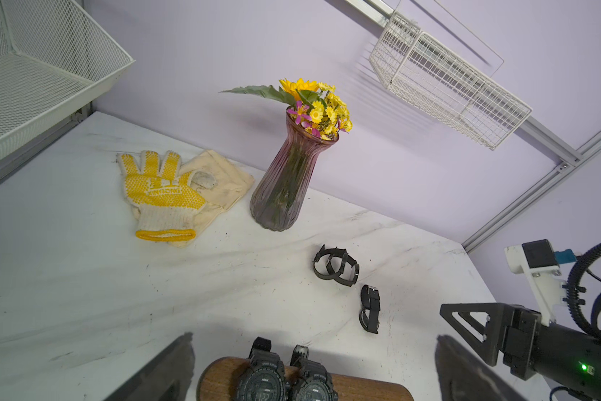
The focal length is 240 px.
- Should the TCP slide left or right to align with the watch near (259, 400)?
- For the watch near (259, 400), it's left.
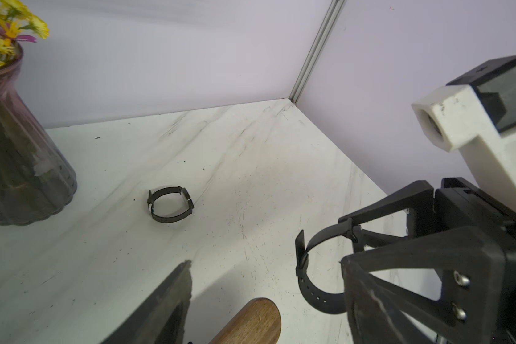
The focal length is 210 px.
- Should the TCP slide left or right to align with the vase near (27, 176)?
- For the vase near (27, 176), it's left.
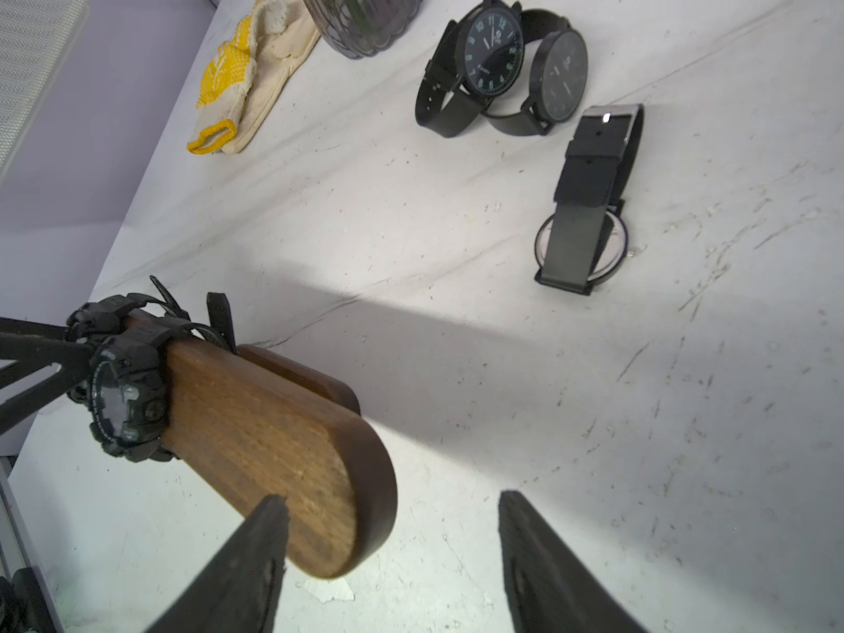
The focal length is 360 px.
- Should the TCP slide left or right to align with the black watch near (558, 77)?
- For the black watch near (558, 77), it's right.
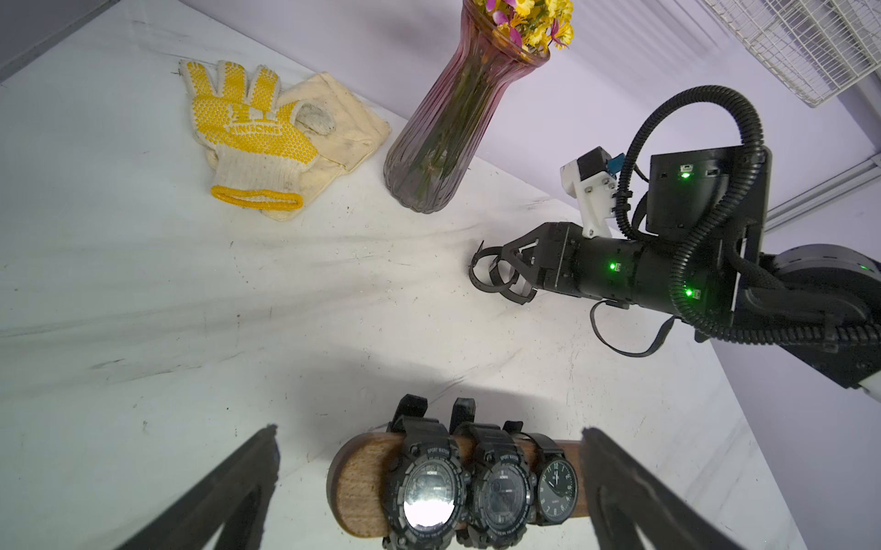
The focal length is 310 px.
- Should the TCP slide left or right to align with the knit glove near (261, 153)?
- For the knit glove near (261, 153), it's left.
